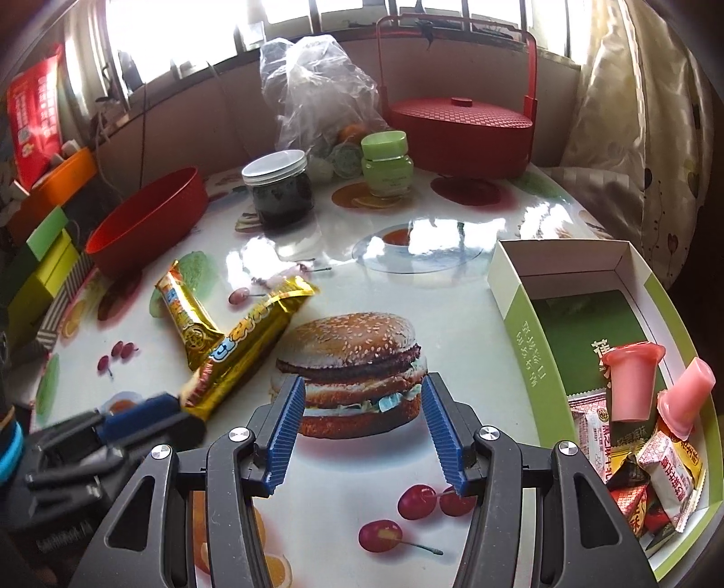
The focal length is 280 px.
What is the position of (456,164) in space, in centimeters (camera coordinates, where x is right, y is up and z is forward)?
(11.7, 17.6, 29.5)

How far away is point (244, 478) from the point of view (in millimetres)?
62

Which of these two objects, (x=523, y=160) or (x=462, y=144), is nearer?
(x=462, y=144)

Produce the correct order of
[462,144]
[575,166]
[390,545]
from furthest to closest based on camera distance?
[575,166], [462,144], [390,545]

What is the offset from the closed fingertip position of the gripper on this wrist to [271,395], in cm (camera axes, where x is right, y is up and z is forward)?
(-5.5, -1.6, 2.7)

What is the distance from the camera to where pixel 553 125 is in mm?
413

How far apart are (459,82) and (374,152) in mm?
330

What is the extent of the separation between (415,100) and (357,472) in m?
0.458

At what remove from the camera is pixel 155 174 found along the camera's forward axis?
423 millimetres

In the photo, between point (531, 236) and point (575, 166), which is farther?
point (575, 166)

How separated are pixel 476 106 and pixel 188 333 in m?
0.450

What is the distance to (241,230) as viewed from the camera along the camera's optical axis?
0.916ft

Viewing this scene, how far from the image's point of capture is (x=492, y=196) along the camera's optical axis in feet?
0.885

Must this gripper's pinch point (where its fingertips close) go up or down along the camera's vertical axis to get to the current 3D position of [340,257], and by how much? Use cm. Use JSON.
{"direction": "up", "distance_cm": 7.8}

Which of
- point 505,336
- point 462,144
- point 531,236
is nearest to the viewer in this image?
point 505,336

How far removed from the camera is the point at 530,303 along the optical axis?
0.424ft

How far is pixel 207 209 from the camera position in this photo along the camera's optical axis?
0.337 m

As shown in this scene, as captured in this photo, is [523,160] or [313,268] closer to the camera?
[313,268]

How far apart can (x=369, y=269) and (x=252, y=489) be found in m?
0.176

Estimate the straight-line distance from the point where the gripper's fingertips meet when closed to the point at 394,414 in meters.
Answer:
0.029

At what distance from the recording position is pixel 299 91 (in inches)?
9.99

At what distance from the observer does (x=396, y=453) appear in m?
0.127

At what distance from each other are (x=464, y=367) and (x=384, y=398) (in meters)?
0.051

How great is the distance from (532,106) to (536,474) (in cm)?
45.4

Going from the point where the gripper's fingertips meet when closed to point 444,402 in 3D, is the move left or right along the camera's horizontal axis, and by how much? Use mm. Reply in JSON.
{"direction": "right", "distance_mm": 29}

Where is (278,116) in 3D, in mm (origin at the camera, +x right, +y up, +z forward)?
(-118, 272, 314)

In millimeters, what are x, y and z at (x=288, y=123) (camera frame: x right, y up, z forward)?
(-90, 228, 280)
